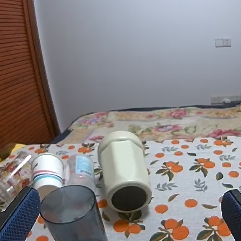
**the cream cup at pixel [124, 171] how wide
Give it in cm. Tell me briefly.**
Width-wise, the cream cup at pixel [124, 171] comes in at 7.2cm.

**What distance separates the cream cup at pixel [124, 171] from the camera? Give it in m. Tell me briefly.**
The cream cup at pixel [124, 171] is at a depth of 0.323m.

